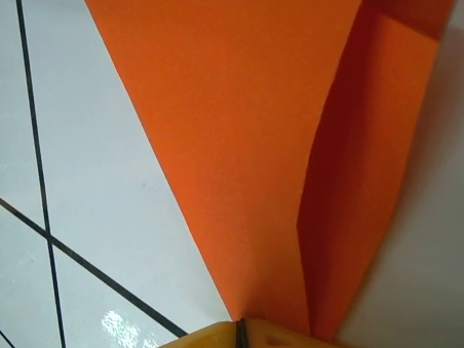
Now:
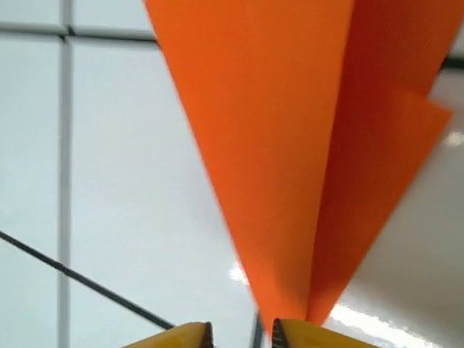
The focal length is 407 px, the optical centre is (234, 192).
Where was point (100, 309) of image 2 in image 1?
[88, 285]
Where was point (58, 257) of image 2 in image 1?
[45, 226]
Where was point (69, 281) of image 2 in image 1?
[57, 251]
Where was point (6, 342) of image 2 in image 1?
[16, 308]
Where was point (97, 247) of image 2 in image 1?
[77, 215]
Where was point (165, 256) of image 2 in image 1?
[145, 228]
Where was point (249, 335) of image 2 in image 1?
hidden
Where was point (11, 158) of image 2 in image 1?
out of view
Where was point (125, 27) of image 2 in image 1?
out of view
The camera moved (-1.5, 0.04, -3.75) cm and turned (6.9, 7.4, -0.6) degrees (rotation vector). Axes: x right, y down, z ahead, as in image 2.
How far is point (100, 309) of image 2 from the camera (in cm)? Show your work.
In image 1: (88, 285)
Lens distortion: small
Corrected for the turn = (88, 285) rotated by (-6.9, -7.4, 0.6) degrees = (17, 344)
Parallax in x = 17 - 100 = -83 px
Pixels from centre = 17 - 234 = -217 px
Depth = (focal length * move right - pixels from centre * move ahead) / parallax = (407 * (-1.5) - (-217) * (-3.75)) / (-83) = (-610.5 - 813.75) / (-83) = -1424.25 / (-83) = 17.2 cm
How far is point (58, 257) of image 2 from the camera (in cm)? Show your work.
In image 1: (45, 226)
Lens distortion: small
Corrected for the turn = (45, 226) rotated by (-6.9, -7.4, 0.6) degrees = (-28, 278)
Parallax in x = -28 - 58 = -86 px
Pixels from centre = -28 - 234 = -262 px
Depth = (focal length * move right - pixels from centre * move ahead) / parallax = (407 * (-1.5) - (-262) * (-3.75)) / (-86) = (-610.5 - 982.5) / (-86) = -1593 / (-86) = 18.5 cm
